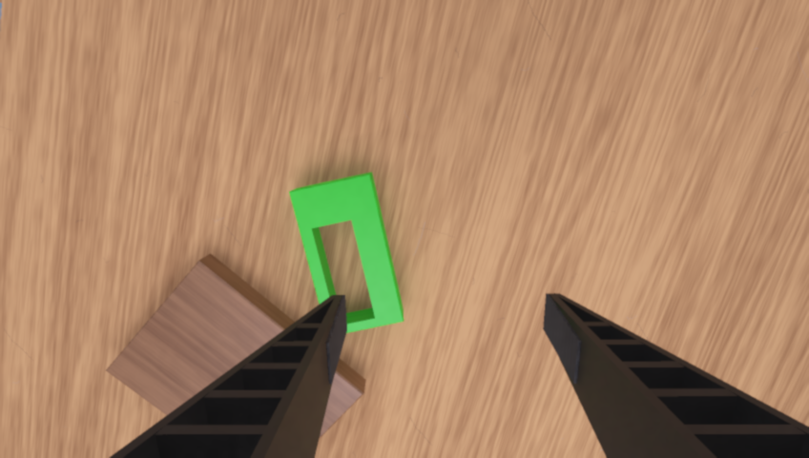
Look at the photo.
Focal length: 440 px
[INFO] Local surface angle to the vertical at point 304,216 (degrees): 90°
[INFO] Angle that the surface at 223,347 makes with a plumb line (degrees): 90°
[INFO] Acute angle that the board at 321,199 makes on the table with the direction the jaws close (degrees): 79°
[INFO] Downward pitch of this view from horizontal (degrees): 78°
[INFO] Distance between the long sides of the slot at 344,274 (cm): 2 centimetres
